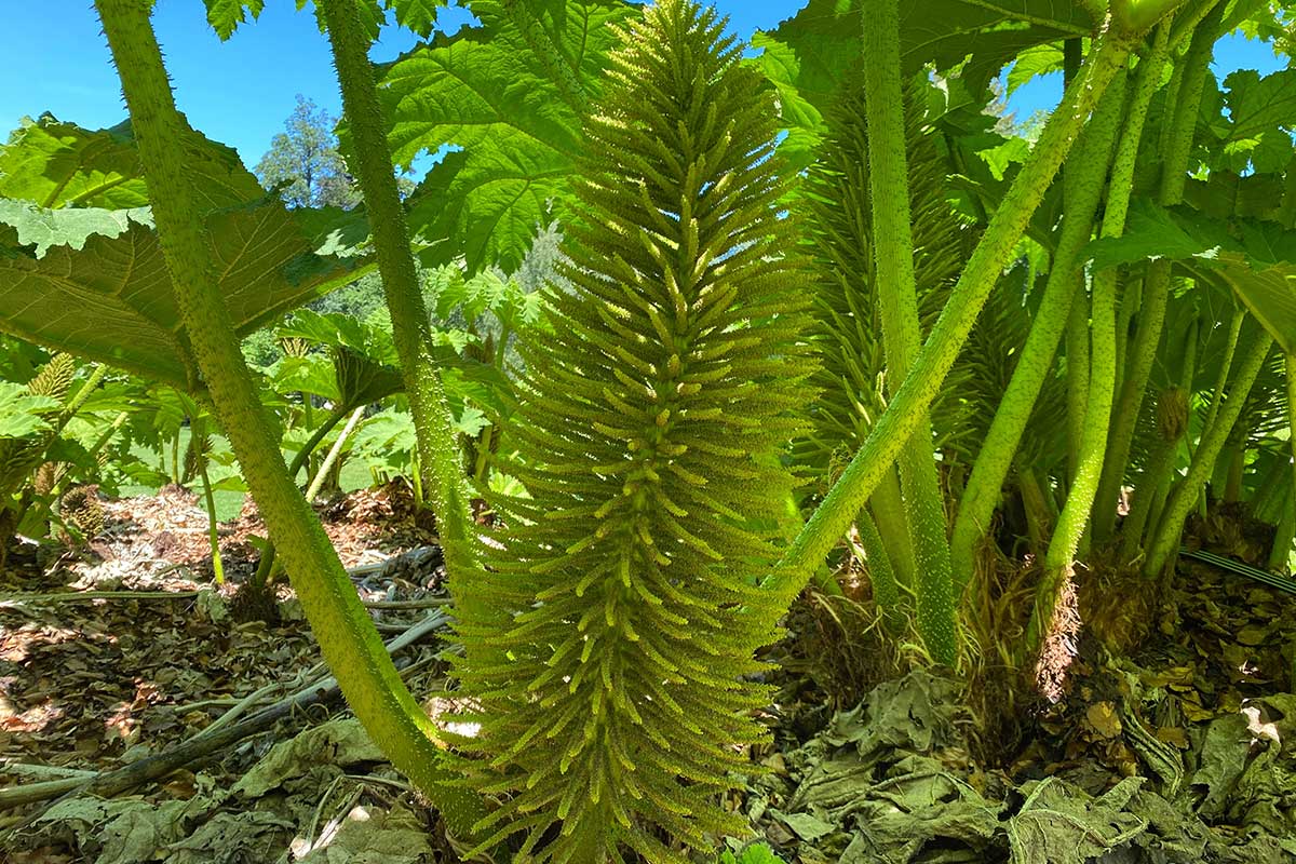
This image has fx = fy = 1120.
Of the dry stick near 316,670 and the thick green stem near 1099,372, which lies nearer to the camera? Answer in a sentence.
In the comparison between the dry stick near 316,670 and the thick green stem near 1099,372, the closer to the camera is the thick green stem.
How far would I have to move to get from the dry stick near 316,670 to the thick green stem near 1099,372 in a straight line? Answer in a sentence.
In the real scene, the dry stick near 316,670 and the thick green stem near 1099,372 are separated by 145.1 cm, point to point.
